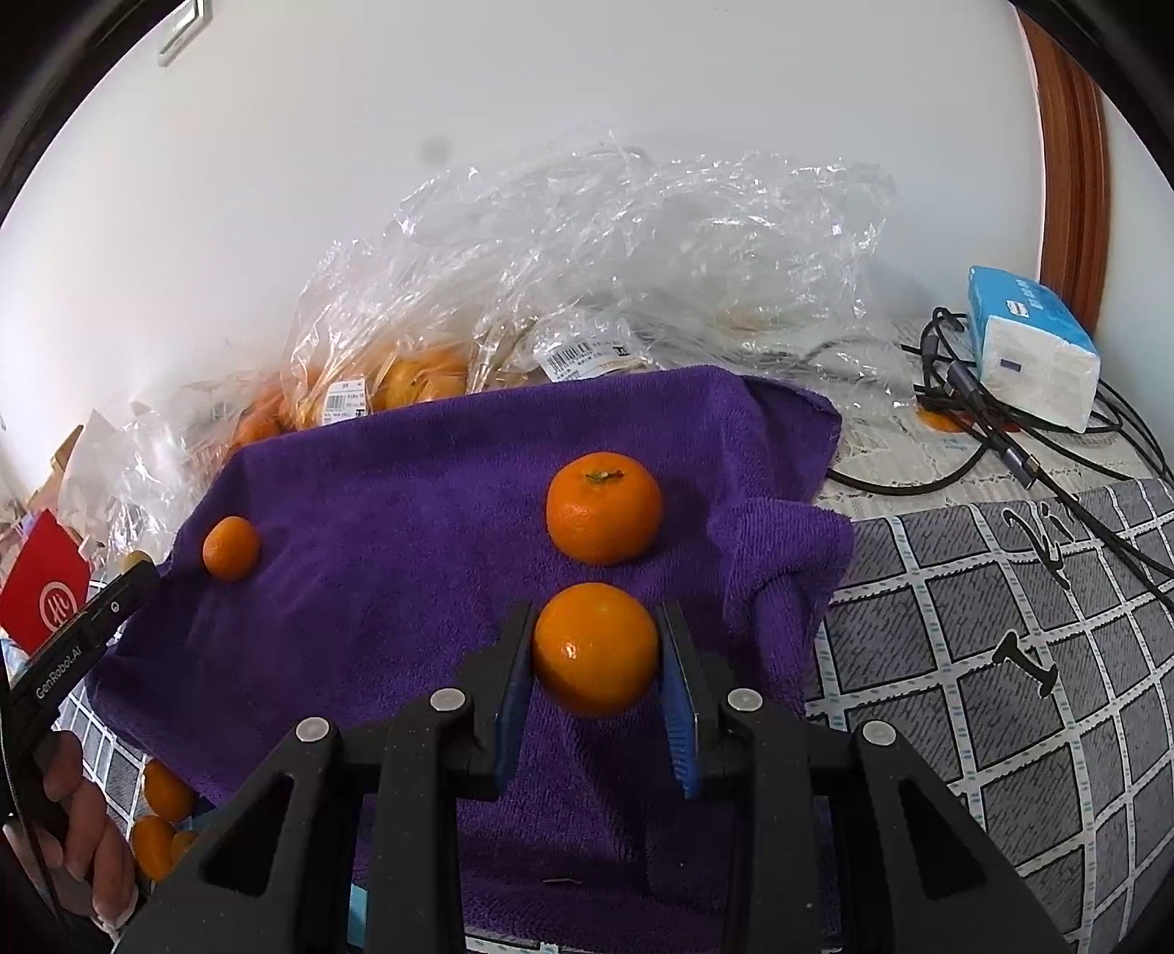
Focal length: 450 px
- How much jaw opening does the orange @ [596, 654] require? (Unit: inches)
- The orange @ [596, 654]: about 1.1 inches.
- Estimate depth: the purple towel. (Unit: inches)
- 8.2 inches or so.
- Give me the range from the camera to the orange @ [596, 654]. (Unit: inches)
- Maybe 3.7 inches.
